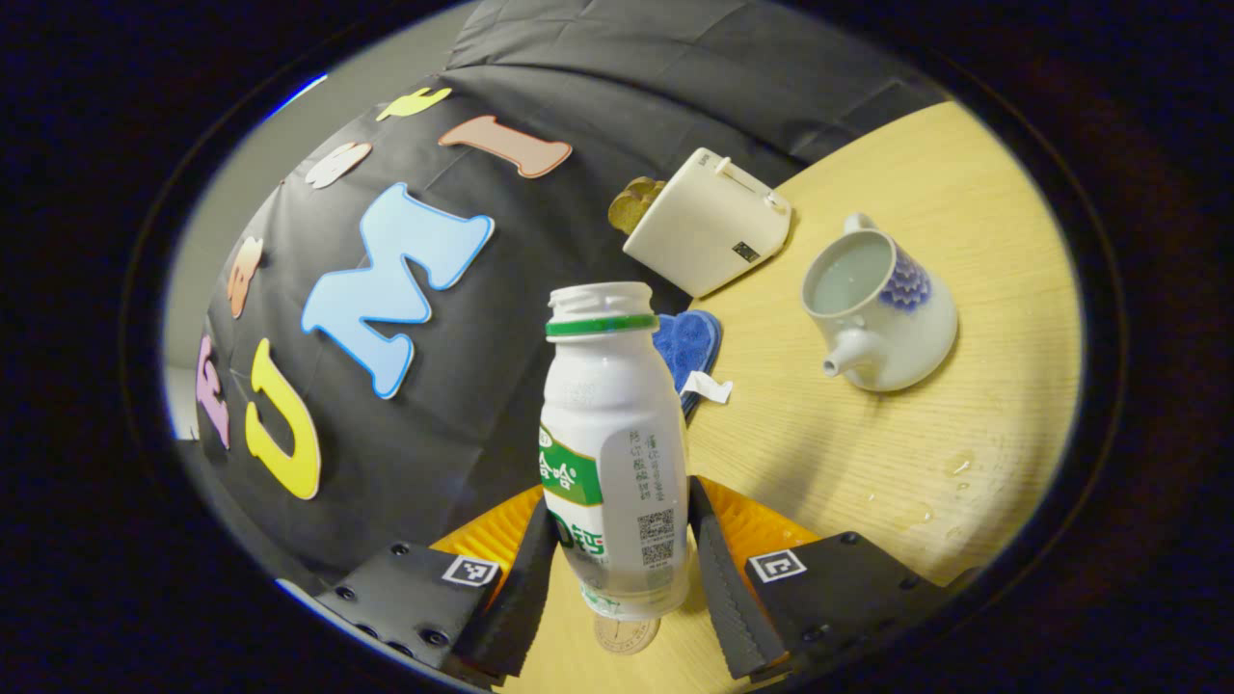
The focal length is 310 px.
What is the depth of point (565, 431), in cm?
8.9
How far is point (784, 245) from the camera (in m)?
0.305
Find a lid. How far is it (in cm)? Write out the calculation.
Pixel: (605, 306)
Endpoints: (553, 312), (648, 303)
Apparent size = √((648 − 553)² + (312 − 303)²) = 95 px
Physical size ≈ 3.0 cm
Depth = focal length × physical size / apparent size = 310 × 3.0 / 95 = 9.8 cm
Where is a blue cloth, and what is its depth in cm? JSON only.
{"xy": [687, 335], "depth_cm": 34.9}
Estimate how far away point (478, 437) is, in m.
0.408
